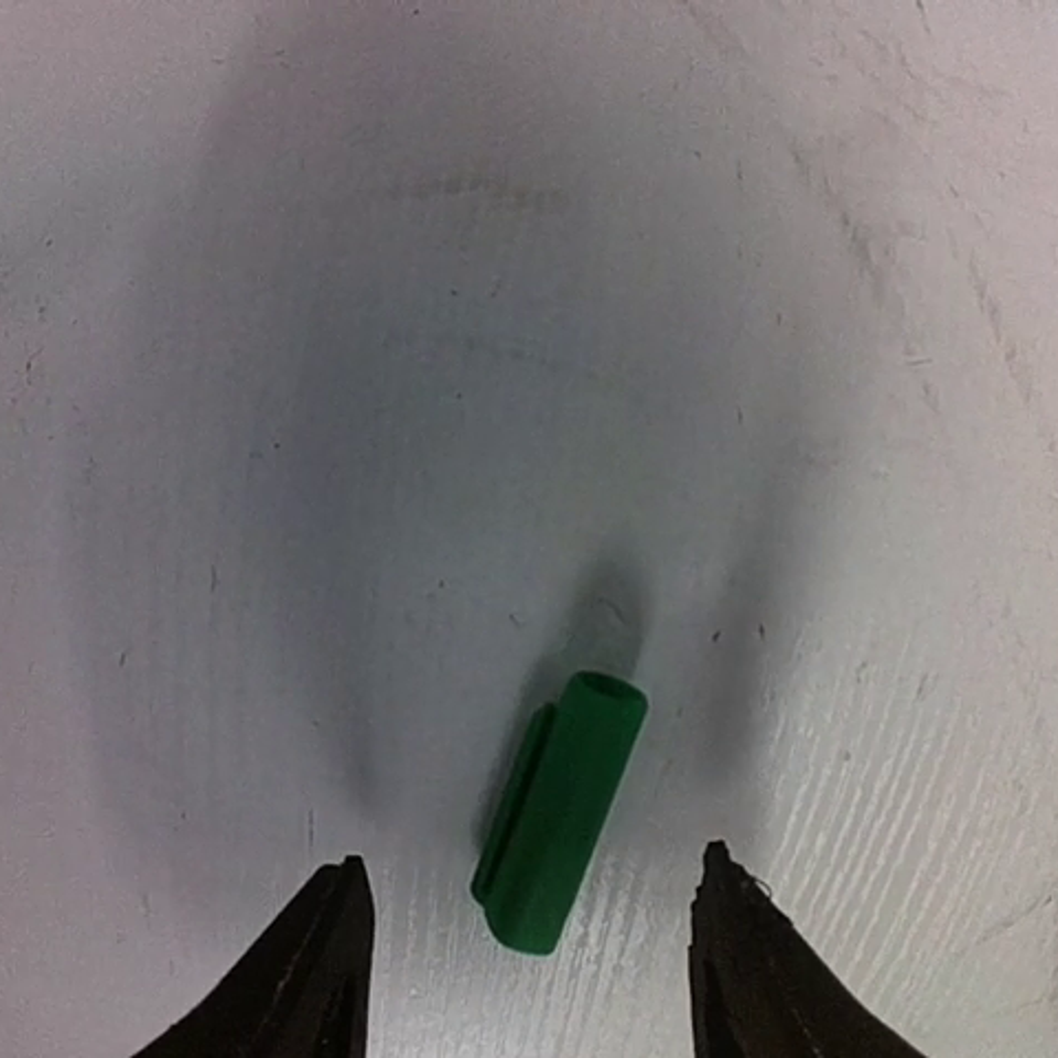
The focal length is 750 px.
will need to grip the small green cap, how wide is it roughly 0.015m
